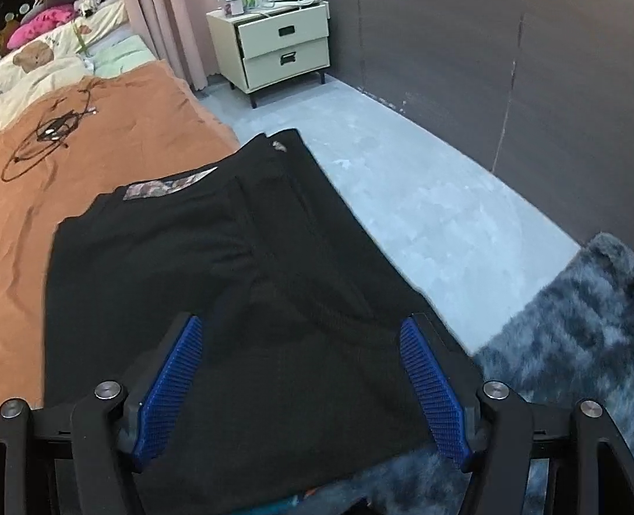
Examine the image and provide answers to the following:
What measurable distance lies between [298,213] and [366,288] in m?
0.101

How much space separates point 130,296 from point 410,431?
10.57 inches

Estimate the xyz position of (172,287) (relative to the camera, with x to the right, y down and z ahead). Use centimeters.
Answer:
(-13.1, 2.9, 31.2)

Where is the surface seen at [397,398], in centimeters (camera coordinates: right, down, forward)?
(5.7, 10.0, 23.9)

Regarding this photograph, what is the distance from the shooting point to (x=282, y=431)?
0.231m

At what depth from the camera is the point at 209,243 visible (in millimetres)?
334

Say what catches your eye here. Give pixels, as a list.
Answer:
- cream nightstand (277, 43)
- grey shaggy rug (626, 357)

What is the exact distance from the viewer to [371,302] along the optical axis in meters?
0.289

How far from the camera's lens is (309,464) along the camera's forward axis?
0.215 meters

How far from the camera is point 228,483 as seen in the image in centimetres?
20.6

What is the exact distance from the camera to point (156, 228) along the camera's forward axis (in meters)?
0.344

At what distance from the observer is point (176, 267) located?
1.059 feet

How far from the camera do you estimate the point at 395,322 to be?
274mm
